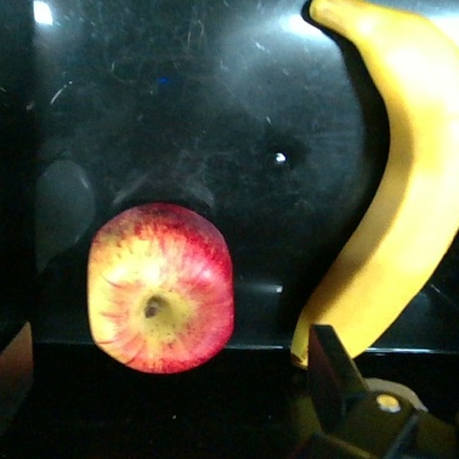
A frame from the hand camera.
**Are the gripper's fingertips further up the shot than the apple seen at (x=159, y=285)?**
no

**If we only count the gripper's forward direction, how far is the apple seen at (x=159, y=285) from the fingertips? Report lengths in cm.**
2.6 cm

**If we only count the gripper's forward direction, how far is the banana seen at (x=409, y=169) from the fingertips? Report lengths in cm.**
5.7 cm

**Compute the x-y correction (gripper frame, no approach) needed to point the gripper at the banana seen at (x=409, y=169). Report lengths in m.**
right by 0.107 m and up by 0.059 m

